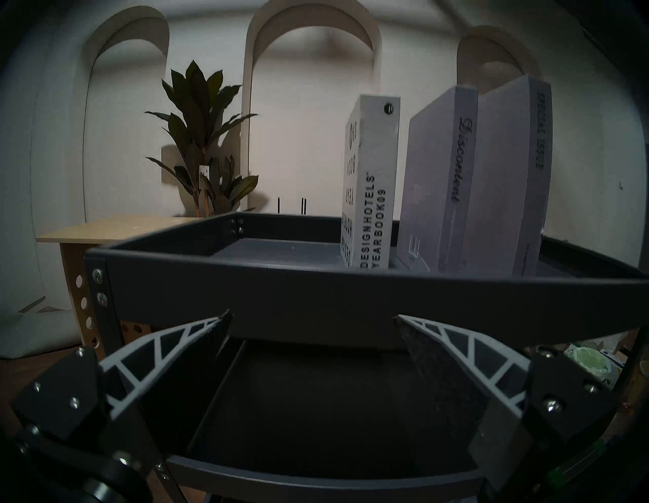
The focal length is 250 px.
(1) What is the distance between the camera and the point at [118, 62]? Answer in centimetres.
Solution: About 134.4 cm
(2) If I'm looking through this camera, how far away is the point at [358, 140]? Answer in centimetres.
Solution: About 26.9 cm
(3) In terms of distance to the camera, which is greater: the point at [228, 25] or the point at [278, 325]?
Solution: The point at [228, 25]
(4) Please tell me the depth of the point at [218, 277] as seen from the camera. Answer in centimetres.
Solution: About 17.0 cm
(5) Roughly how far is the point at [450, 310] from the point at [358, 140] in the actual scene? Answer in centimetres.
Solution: About 20.0 cm
